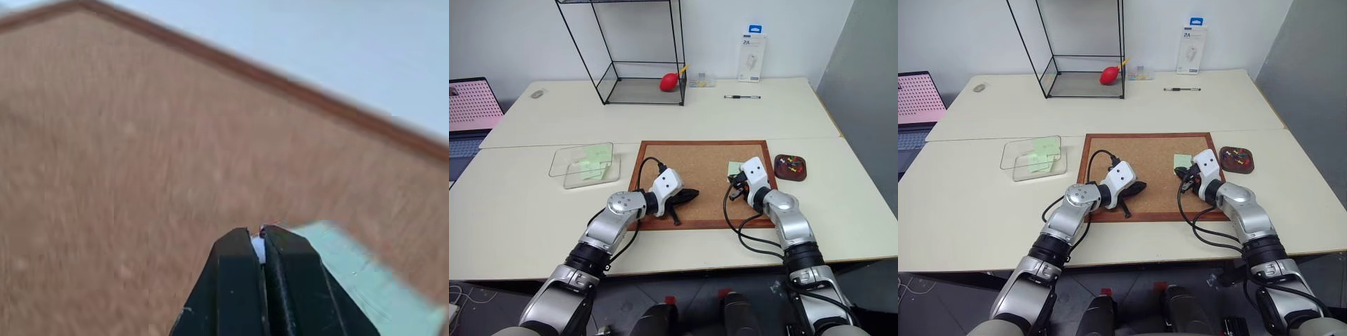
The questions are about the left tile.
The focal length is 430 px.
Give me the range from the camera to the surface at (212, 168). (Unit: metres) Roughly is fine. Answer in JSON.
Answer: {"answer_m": 0.19}
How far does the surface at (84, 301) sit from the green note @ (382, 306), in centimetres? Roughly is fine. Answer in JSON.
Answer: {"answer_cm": 9}
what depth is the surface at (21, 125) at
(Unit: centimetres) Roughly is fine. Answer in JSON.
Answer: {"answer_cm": 20}
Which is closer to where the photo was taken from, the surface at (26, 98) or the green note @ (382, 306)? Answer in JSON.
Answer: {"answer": "green note @ (382, 306)"}
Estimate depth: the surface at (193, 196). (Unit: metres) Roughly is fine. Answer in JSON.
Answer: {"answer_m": 0.17}
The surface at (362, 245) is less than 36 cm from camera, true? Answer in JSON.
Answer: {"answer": true}
